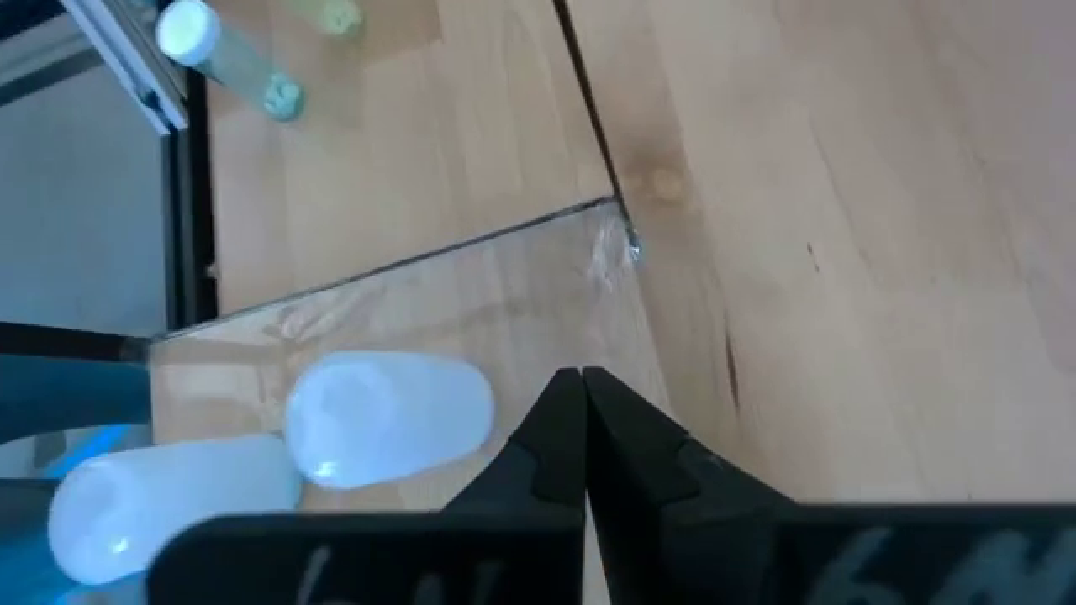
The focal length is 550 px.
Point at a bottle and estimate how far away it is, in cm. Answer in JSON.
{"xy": [199, 42], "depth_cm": 22.0}
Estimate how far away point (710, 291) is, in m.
0.206
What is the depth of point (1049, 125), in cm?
18.2
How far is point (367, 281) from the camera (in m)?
0.197
